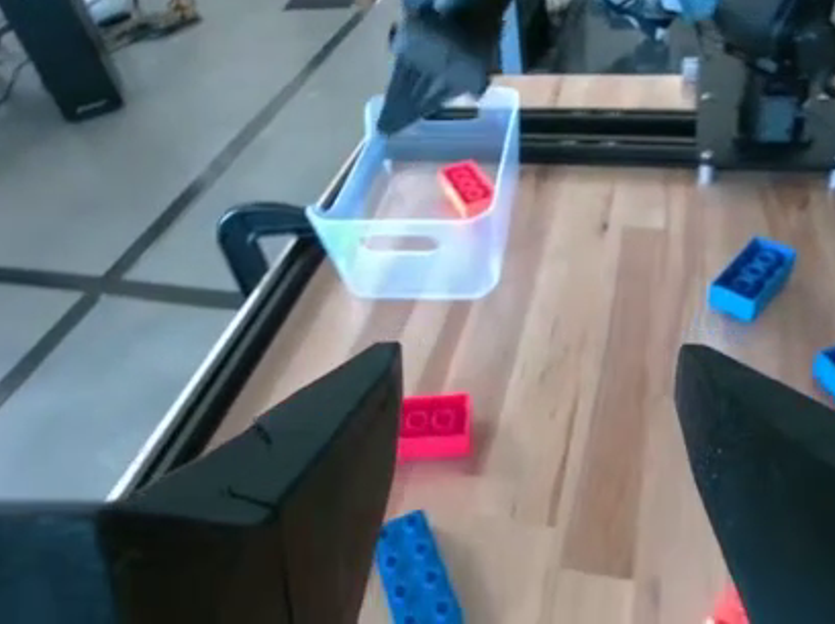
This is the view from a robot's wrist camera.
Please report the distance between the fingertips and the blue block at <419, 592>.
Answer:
roughly 258 mm
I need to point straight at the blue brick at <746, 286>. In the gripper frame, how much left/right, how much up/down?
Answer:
right 163 mm / down 114 mm
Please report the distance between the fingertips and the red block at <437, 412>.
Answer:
roughly 301 mm
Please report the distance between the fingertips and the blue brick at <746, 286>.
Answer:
roughly 379 mm
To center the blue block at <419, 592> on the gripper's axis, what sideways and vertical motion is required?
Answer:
left 45 mm / down 205 mm
